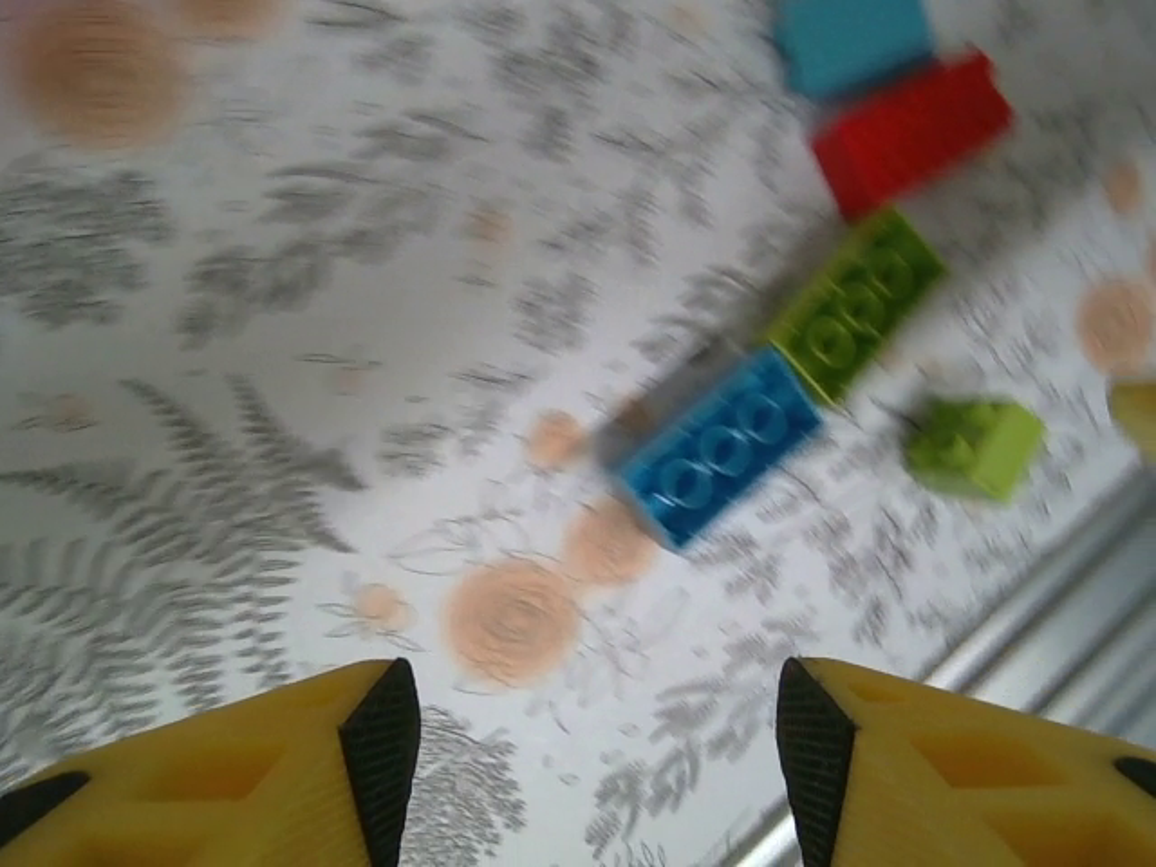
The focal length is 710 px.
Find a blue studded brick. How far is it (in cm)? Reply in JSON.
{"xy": [719, 447], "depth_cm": 21.7}
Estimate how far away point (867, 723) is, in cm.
7.0
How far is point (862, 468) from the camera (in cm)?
25.1
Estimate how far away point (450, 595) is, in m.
0.217
